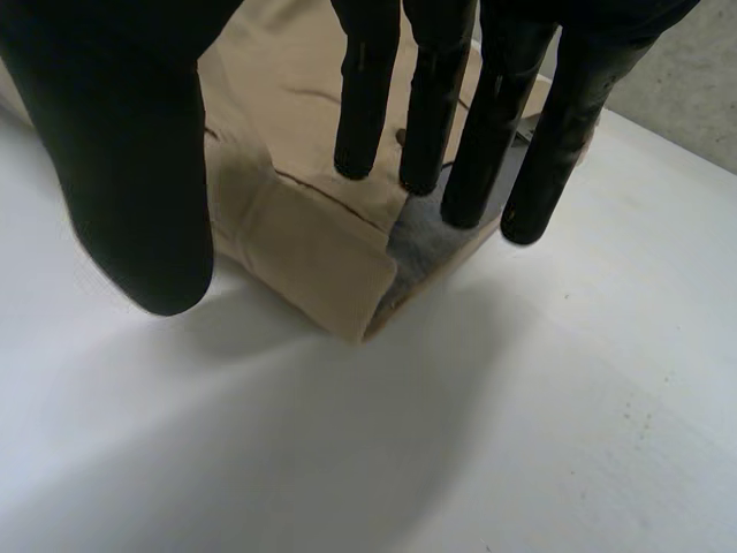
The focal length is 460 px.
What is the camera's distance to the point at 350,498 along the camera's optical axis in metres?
0.104

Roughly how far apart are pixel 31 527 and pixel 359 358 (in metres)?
0.085

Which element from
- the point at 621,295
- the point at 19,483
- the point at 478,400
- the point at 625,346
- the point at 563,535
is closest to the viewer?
the point at 19,483

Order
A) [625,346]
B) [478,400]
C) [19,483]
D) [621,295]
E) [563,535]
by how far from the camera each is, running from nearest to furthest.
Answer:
1. [19,483]
2. [563,535]
3. [478,400]
4. [625,346]
5. [621,295]

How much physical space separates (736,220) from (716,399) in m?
0.287

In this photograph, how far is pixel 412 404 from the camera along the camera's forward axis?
132 millimetres

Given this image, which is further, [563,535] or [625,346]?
[625,346]

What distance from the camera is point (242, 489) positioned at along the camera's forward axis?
0.323 feet

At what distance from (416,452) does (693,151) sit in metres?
0.640

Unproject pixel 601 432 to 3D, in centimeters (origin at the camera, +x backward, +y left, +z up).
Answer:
(-14.4, -7.6, -5.1)

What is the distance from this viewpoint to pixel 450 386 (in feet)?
0.466

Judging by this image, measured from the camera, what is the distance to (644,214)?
31.8 cm

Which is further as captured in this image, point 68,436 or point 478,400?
point 478,400

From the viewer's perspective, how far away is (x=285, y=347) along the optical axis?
0.134m

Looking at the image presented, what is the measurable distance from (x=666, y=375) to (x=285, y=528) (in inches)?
6.30

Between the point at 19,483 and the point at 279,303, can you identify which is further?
the point at 279,303

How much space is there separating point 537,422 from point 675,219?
0.275 metres

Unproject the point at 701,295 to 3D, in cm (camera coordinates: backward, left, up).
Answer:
(-24.2, -18.2, -1.2)

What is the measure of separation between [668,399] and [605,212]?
6.49 inches

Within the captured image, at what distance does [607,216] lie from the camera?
0.294 metres

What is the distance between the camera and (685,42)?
54.7 centimetres

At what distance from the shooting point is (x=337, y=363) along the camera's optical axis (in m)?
0.136

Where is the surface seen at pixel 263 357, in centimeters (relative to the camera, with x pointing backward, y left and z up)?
(-12.9, 2.9, -2.4)
